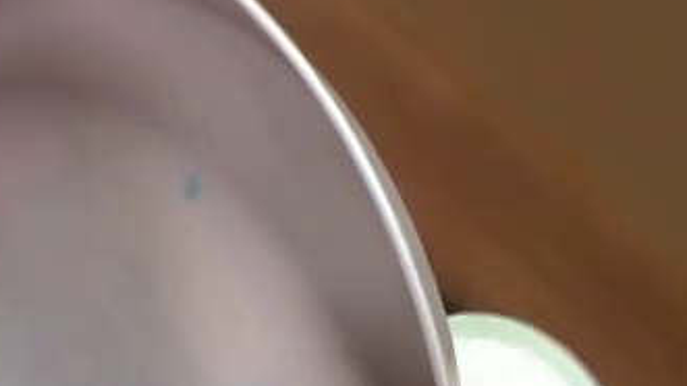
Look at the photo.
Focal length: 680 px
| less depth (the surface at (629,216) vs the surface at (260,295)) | surface at (260,295) |
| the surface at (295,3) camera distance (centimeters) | 55 |
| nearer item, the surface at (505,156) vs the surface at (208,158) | surface at (208,158) |
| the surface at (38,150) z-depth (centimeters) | 15 |
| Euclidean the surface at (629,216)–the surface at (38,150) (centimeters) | 52 |
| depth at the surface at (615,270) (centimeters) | 53 |
